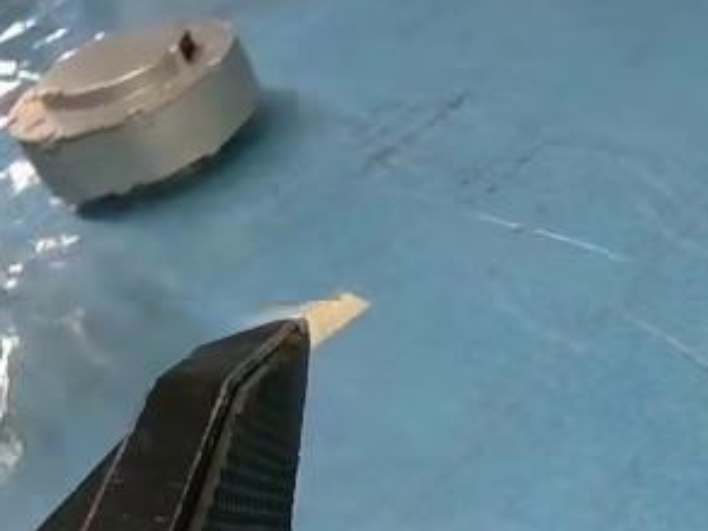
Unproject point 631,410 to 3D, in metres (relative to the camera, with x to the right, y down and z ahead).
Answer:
(0.059, 0.031, 0.197)

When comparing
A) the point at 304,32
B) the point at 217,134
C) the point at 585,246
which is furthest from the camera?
the point at 304,32

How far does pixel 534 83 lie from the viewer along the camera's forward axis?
1.113 ft

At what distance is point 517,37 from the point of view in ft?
1.231

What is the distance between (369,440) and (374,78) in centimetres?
20.6

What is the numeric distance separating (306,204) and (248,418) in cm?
24.1

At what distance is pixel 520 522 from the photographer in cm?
18.4

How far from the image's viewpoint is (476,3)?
16.42 inches

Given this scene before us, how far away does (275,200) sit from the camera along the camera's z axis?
32.9cm

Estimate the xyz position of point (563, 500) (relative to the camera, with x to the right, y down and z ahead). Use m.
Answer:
(0.042, 0.047, 0.185)

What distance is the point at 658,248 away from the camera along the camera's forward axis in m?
0.239

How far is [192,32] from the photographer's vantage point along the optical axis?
370 mm

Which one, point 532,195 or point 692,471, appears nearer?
point 692,471

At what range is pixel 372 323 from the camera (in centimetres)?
25.3

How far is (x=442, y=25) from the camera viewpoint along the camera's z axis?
0.411 m

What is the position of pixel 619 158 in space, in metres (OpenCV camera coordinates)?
(0.080, -0.032, 0.280)

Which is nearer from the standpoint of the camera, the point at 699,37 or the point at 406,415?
the point at 406,415

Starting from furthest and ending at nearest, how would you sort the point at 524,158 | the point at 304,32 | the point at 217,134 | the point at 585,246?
1. the point at 304,32
2. the point at 217,134
3. the point at 524,158
4. the point at 585,246

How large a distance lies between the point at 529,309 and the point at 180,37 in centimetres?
18.3

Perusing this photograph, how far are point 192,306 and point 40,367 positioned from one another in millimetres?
49

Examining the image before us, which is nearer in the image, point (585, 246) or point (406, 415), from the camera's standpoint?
point (406, 415)

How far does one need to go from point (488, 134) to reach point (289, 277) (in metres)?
0.088

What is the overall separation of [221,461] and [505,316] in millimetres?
171
